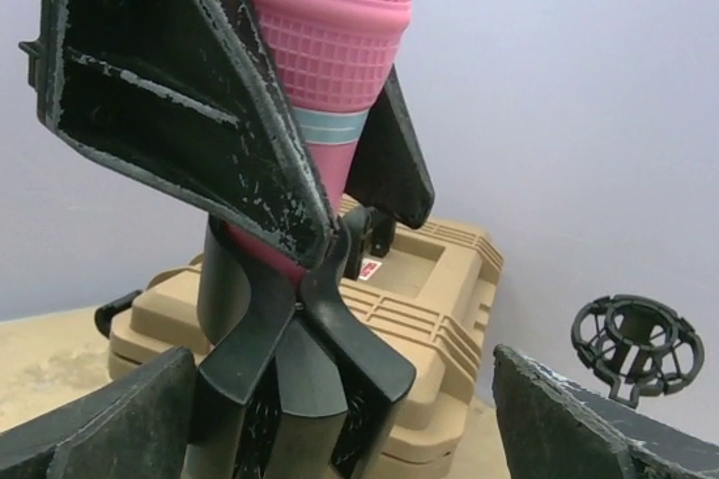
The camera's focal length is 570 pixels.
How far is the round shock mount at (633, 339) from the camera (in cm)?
44.5
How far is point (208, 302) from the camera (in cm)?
16.9
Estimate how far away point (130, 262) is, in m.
0.862
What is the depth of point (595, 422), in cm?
9.6
